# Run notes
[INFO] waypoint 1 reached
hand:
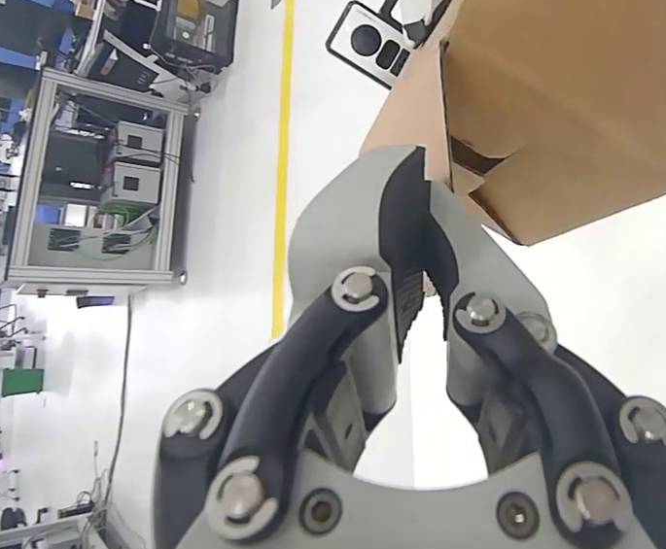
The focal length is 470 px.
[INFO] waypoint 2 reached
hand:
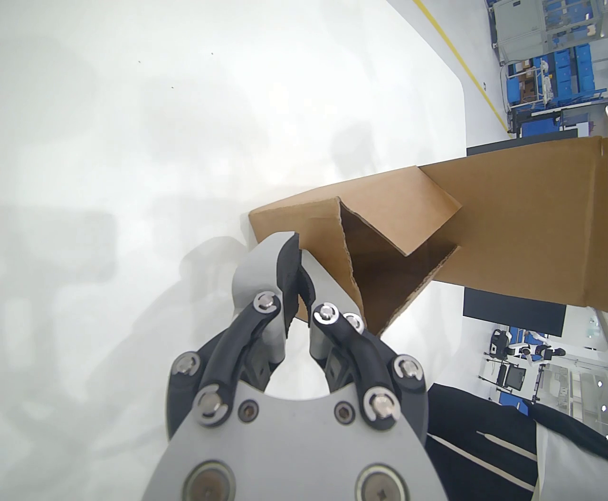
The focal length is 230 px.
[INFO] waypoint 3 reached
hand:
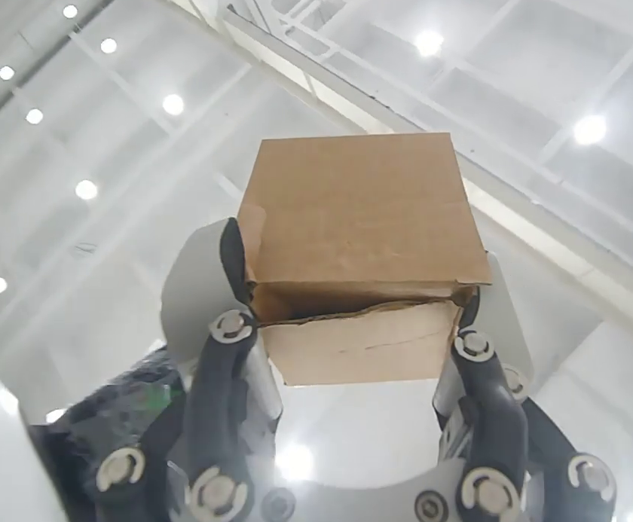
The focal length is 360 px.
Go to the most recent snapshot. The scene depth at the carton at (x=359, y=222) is 12 centimetres.
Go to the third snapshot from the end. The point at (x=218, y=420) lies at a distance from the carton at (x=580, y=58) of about 13 centimetres.
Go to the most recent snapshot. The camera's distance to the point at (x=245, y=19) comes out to 633 centimetres.
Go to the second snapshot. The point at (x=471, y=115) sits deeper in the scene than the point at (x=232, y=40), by 269 centimetres.
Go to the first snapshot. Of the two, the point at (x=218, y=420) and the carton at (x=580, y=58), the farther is the carton at (x=580, y=58).
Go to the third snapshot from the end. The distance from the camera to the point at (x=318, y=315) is 8 centimetres.
